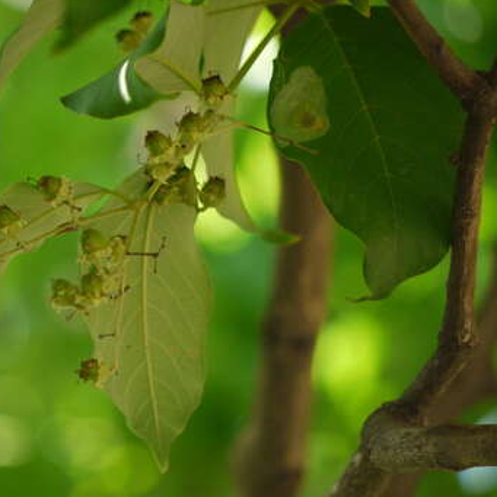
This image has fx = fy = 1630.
The large green leaf at (155, 321) — how wide is it in reality?
[a] 4.1cm
[b] 8.9cm
Answer: a
Which of these is bigger in the real scene: the large green leaf at (155, 321) or the cluster of flower buds at (94, 276)?
[a] the large green leaf
[b] the cluster of flower buds
Answer: a
